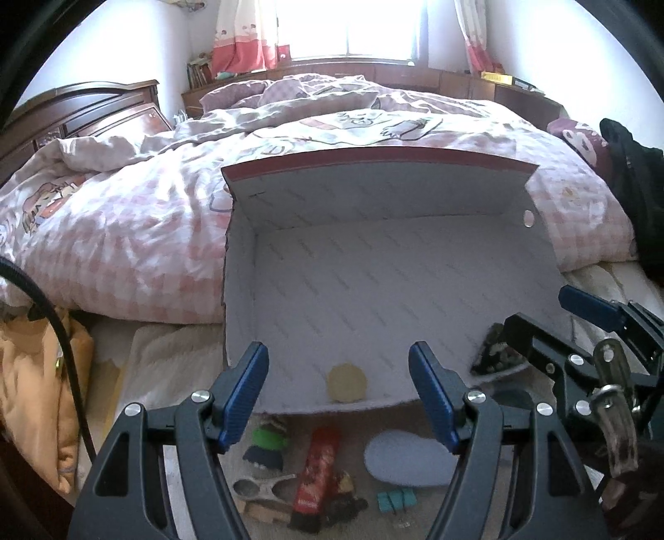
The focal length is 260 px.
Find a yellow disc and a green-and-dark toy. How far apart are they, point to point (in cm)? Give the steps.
Yellow disc: pixel (346, 381), depth: about 17.7 cm
Green-and-dark toy: pixel (267, 447), depth: about 14.4 cm
Offset in the image plane: about 6.8 cm
Depth offset = 17.7 - 14.4 = 3.3 cm
Distance = sqrt(offset in the image plane^2 + depth offset^2) = sqrt(6.8^2 + 3.3^2) = 7.6 cm
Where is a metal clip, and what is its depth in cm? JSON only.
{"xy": [261, 488], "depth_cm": 12.5}
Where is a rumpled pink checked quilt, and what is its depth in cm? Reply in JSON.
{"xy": [124, 232], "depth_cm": 21.5}
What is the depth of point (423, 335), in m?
0.198
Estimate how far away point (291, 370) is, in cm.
19.0
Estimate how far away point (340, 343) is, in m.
0.198
